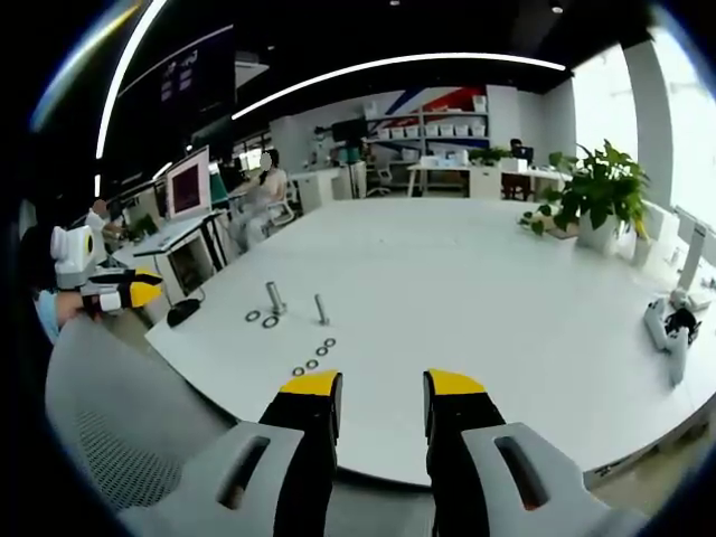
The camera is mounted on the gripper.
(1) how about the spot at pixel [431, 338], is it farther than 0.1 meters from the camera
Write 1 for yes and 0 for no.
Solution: 1
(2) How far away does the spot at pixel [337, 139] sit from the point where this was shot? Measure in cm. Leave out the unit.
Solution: 377.0
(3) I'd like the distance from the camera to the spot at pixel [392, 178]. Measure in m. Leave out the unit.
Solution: 4.998
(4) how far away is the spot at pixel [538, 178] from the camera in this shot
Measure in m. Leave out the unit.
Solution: 2.863
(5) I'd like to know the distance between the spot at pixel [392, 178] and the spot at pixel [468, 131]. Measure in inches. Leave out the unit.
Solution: 81.6
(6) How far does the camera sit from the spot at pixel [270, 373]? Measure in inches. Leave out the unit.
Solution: 12.2
